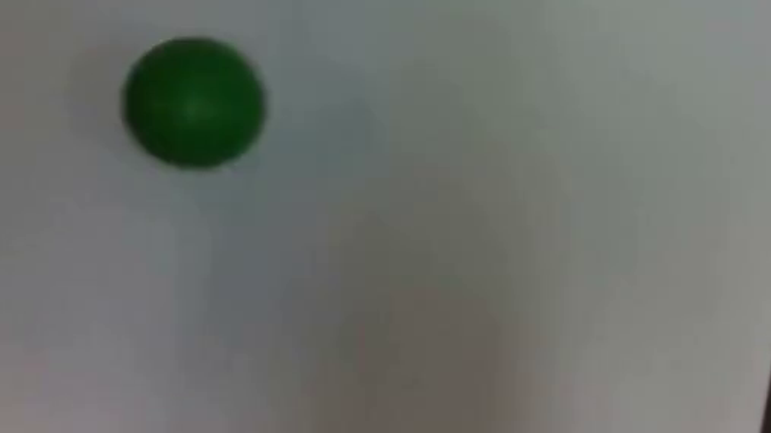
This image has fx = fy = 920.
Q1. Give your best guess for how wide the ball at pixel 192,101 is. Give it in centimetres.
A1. Measured across, the ball at pixel 192,101 comes to 4.4 cm.

